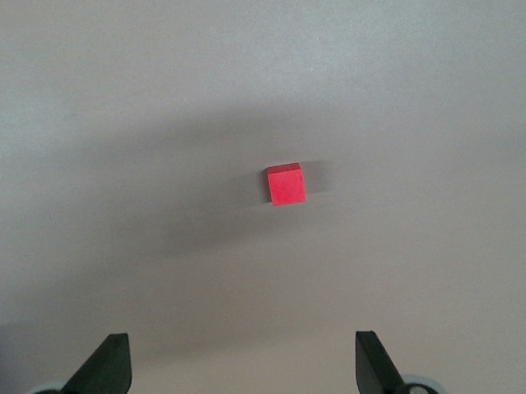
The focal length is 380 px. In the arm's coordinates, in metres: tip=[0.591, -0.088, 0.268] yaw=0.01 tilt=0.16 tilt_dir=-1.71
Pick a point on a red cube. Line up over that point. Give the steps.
Red cube: at (285, 178)
Where the gripper would land: (262, 186)
Offset right in the image ≈ 0.024 m
Offset up in the image ≈ 0.016 m
Image right, in the arm's axes = (cos(yaw), sin(yaw)) = (cos(0.01), sin(0.01)) = (1.000, 0.010)
Image up, in the arm's axes = (-sin(yaw), cos(yaw)) = (-0.010, 1.000)
Move = offset right · image right + offset up · image up = 0.024 · (1.000, 0.010) + 0.016 · (-0.010, 1.000) = (0.024, 0.016) m
New position = tip + move = (0.591, -0.088) + (0.024, 0.016) = (0.615, -0.072) m
Distance to move = √(0.024² + 0.016²) = 0.029 m
Lined up before moving (within 0.02 m)? 0.029 ≥ 0.02, so no
